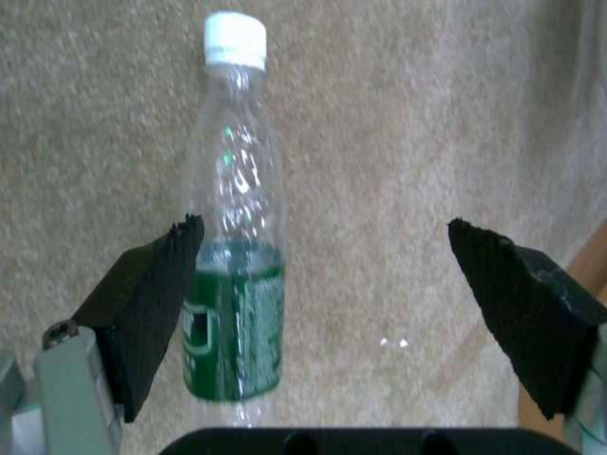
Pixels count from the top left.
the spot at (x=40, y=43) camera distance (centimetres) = 13
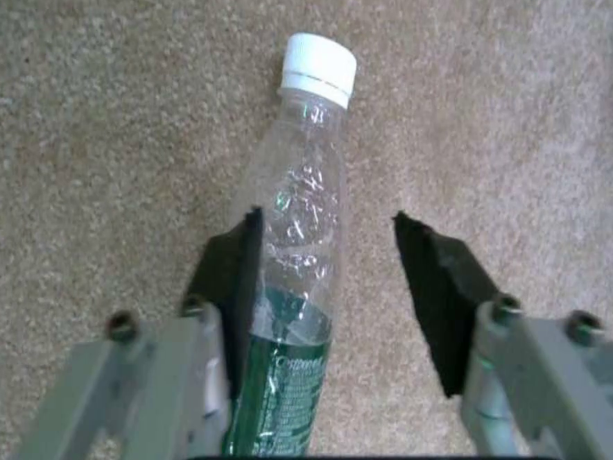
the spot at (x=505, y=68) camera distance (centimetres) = 23
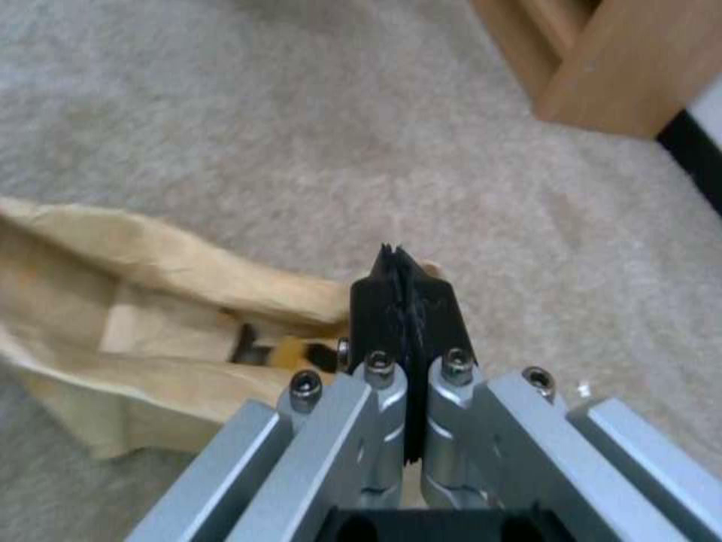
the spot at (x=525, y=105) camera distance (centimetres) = 47
